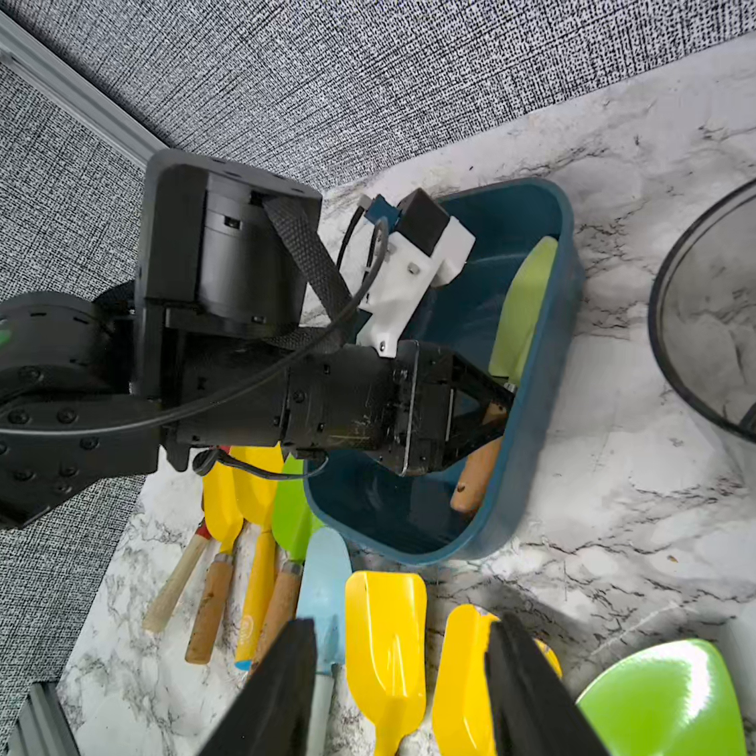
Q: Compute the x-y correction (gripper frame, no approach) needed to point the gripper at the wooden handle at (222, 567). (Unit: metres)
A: It's 0.177 m left and 0.256 m down in the gripper's frame.
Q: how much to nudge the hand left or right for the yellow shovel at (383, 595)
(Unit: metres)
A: That's 0.013 m left.
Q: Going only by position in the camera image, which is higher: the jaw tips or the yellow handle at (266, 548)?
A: The yellow handle at (266, 548) is higher in the camera image.
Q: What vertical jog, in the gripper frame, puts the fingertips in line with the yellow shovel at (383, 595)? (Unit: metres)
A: In the gripper's own frame, the vertical correction needed to align with the yellow shovel at (383, 595) is 0.168 m down.
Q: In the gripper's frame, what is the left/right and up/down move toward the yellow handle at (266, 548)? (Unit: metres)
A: The sideways and vertical offset from the gripper's axis to the yellow handle at (266, 548) is 0.125 m left and 0.219 m down.
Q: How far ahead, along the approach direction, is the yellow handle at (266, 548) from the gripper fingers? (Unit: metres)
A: I'd say 0.247 m.
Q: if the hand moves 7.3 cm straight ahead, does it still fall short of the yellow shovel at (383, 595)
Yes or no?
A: Yes.
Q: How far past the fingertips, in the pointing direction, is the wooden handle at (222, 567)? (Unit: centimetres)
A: 26.0 cm more.
